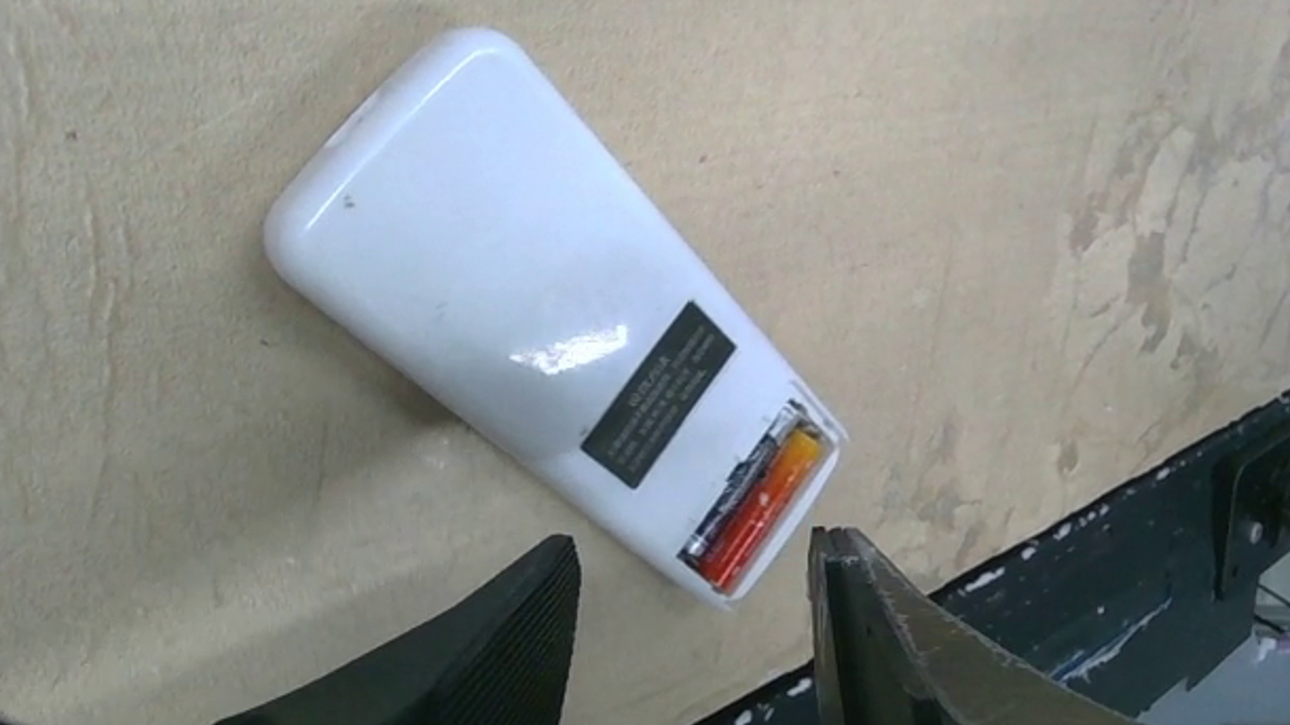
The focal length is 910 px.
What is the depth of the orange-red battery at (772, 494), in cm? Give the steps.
Real size ≈ 4.2 cm
Opposite edges: (711, 581), (814, 436)
Apparent size = √((814 − 711)² + (581 − 436)²) = 178 px
Distance = focal length × real size ÷ apparent size = 910 × 4.2 ÷ 178 = 21.5 cm
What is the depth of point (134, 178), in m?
0.135
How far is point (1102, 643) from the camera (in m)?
0.362
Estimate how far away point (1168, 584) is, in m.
0.390
